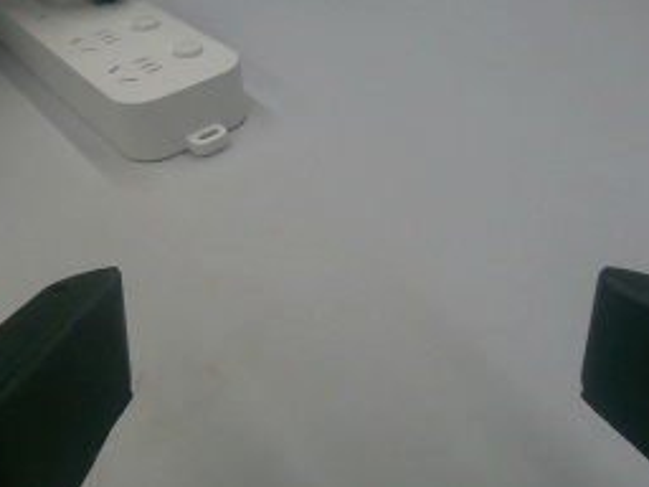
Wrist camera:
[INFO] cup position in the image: no cup in view
